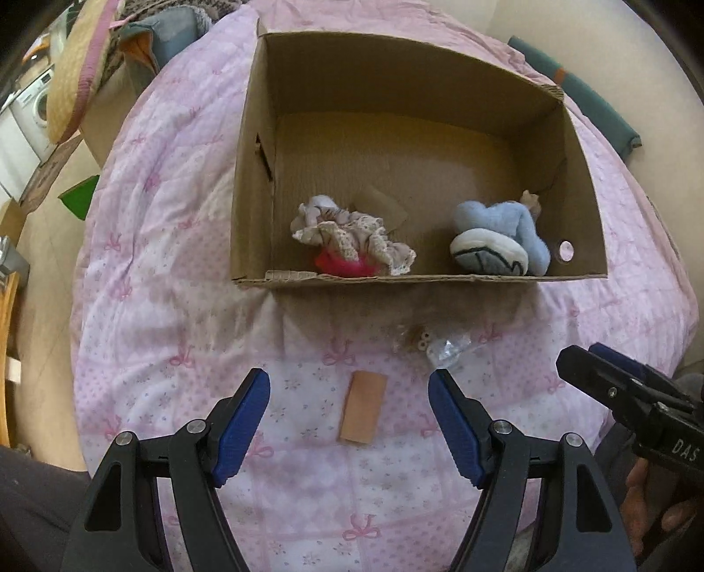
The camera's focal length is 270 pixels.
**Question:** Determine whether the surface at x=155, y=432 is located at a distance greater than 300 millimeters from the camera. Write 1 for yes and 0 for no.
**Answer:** 0

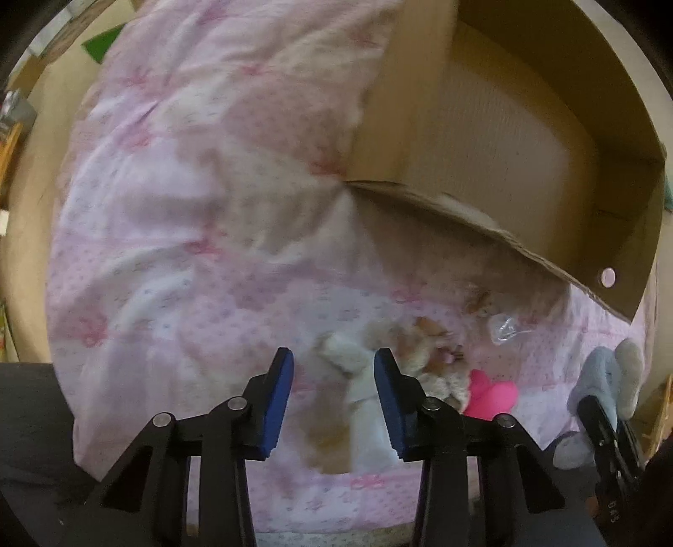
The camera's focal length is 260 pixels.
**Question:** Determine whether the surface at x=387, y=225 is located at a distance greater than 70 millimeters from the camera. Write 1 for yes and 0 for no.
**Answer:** 1

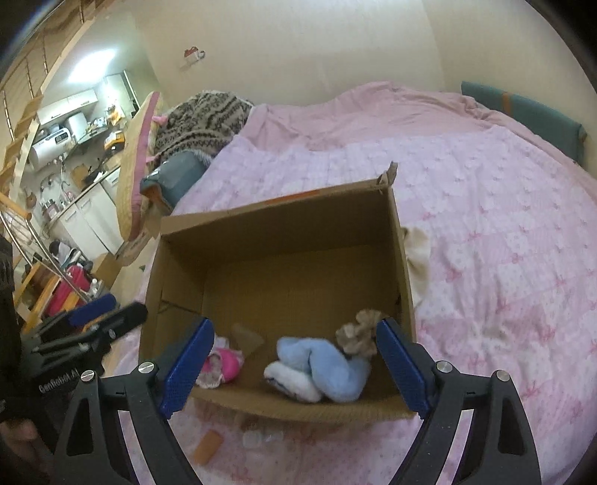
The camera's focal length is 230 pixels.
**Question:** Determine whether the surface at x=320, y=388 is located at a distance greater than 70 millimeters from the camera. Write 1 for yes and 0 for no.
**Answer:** 1

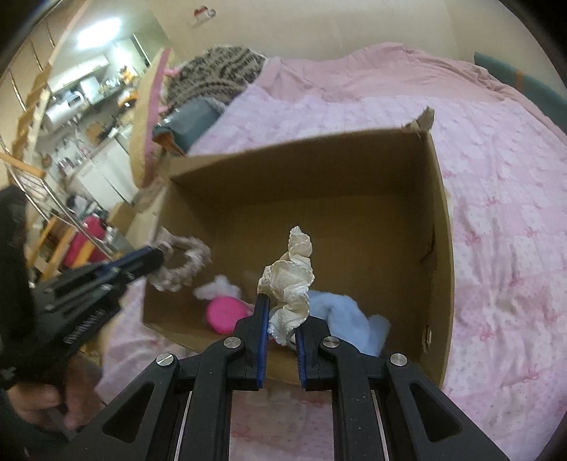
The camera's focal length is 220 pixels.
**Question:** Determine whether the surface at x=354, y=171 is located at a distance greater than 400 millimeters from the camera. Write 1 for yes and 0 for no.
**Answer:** 0

